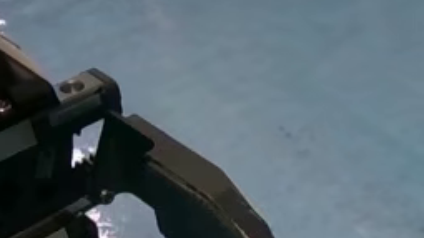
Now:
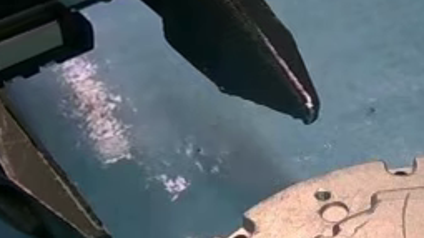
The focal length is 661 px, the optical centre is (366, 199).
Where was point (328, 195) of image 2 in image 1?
moved
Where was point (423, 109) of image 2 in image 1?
out of view
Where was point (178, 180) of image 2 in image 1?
out of view
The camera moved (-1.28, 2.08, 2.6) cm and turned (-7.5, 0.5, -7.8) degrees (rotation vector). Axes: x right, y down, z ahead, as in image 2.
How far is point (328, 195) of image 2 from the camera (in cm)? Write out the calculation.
Match in image 1: it moved, so can't triangulate
Estimated depth: about 11.7 cm
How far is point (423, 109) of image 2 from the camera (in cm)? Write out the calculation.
Match in image 1: out of view, so can't triangulate
Estimated depth: about 20.9 cm
